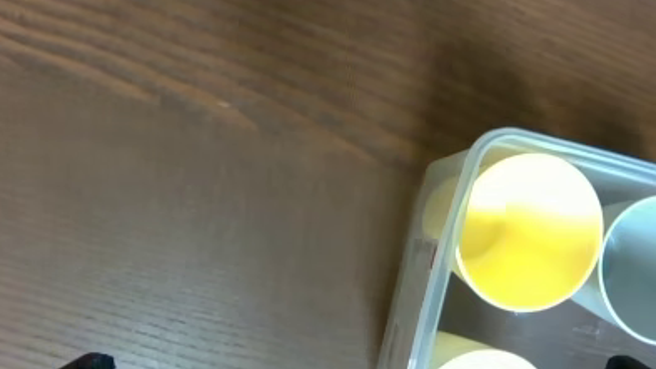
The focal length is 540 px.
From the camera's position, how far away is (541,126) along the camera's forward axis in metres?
0.352

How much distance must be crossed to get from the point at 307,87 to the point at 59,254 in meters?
0.172

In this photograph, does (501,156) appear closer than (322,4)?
Yes

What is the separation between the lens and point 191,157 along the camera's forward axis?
32.0 cm

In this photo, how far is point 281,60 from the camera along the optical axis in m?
0.328

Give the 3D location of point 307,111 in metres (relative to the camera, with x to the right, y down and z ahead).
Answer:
(-0.012, -0.044, 0.330)

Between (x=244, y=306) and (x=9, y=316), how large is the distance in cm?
12.9

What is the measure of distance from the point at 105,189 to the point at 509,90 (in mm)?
255

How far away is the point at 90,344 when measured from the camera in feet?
1.024

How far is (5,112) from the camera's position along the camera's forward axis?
306 mm

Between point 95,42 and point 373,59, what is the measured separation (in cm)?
16.1

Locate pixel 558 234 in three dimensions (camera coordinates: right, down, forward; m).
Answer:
(0.124, 0.027, 0.286)

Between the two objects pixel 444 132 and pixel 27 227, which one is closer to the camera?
pixel 27 227

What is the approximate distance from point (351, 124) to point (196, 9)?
0.371 ft

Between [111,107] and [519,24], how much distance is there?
0.848 feet

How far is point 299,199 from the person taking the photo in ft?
1.080

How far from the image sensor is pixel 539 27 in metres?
0.352

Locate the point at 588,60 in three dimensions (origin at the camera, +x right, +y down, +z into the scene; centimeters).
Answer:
(17.5, -8.3, 35.6)

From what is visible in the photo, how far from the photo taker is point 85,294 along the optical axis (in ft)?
1.023

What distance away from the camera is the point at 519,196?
0.306 m
